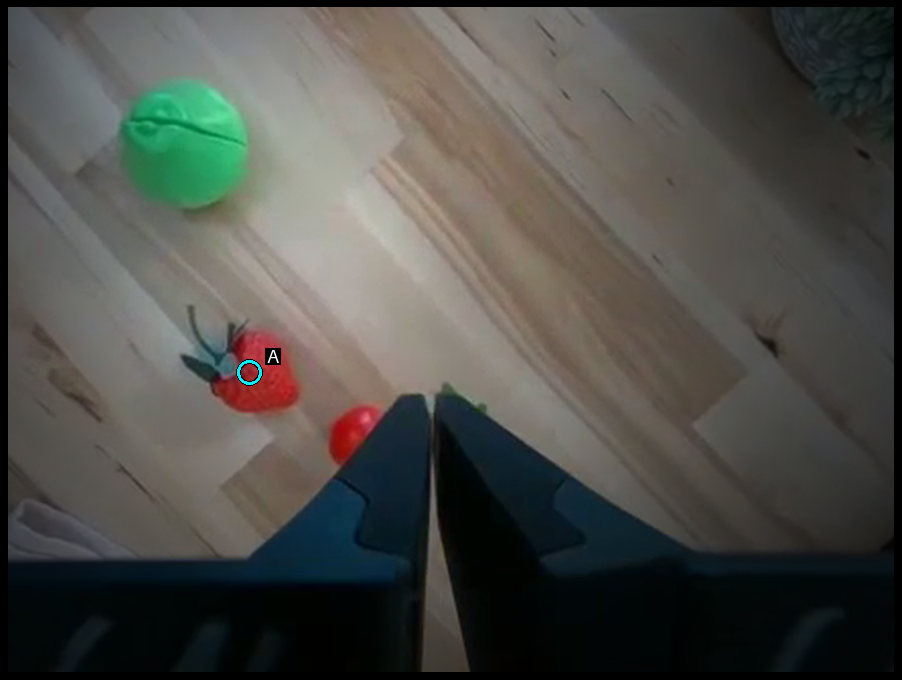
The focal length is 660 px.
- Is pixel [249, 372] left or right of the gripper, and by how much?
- left 5.8 cm
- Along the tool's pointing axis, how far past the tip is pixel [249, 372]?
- ~13.7 cm
